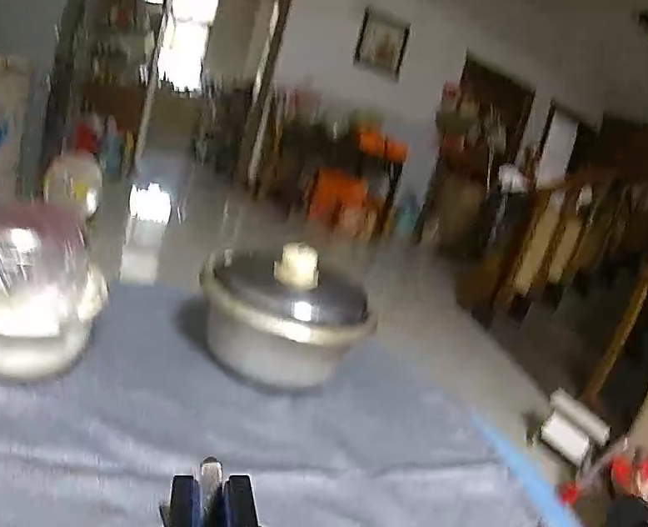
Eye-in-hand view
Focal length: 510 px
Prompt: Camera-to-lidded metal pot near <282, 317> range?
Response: 0.54 meters or so.

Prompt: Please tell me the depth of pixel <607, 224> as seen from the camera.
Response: 3.33 meters.

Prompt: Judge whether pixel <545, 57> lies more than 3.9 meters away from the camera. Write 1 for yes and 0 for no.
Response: 1

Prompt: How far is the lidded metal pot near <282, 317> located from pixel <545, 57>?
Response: Around 5.69 meters.

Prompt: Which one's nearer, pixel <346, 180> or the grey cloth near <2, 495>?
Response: The grey cloth near <2, 495> sits closer.

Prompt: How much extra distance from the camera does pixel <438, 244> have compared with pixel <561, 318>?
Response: Looks like 1.87 meters.

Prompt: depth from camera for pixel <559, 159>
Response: Pixel <559, 159> sits about 5.58 meters away.

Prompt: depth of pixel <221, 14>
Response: Roughly 4.20 meters from the viewpoint.

